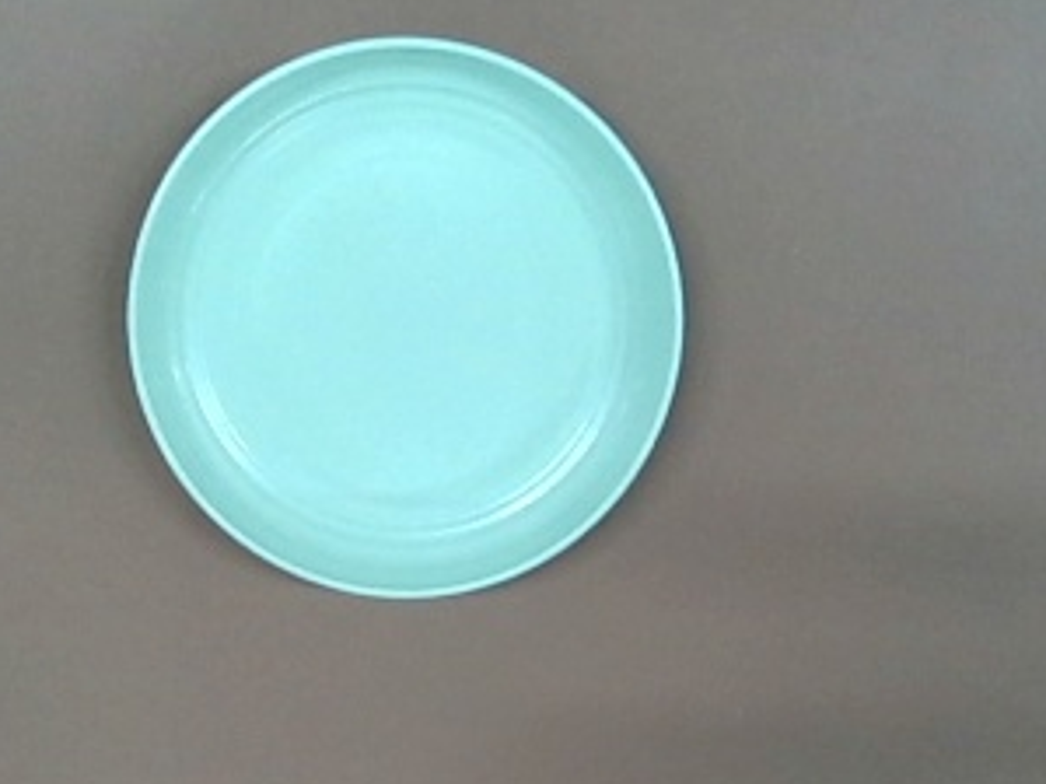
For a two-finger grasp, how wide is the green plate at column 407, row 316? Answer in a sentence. The green plate at column 407, row 316 measures 19.8cm across.
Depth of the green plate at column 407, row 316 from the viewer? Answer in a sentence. Along the camera's viewing axis, the green plate at column 407, row 316 is 50.2cm out.
